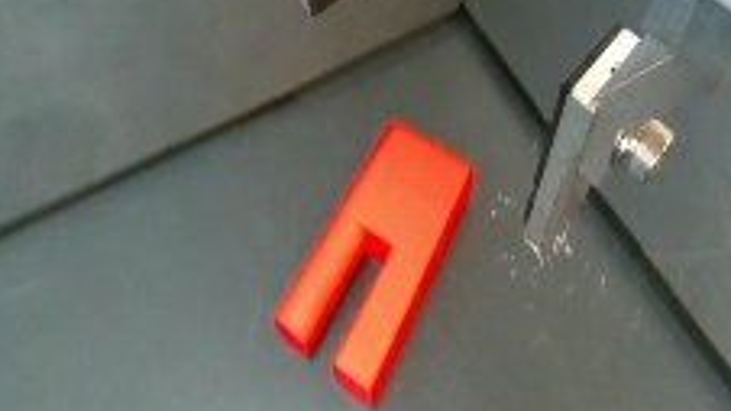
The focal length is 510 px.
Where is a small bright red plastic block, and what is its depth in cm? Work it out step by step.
Pixel: (405, 202)
Opposite edges: (324, 234), (428, 287)
Apparent span = sqrt((428 - 324)^2 + (287 - 234)^2) = 117 px
Real span ≈ 5.2 cm
Distance = focal length * real span / apparent span = 510 * 5.2 / 117 = 22.7 cm
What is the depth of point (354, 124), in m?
0.30
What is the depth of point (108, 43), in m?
0.26
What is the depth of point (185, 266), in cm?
25.3
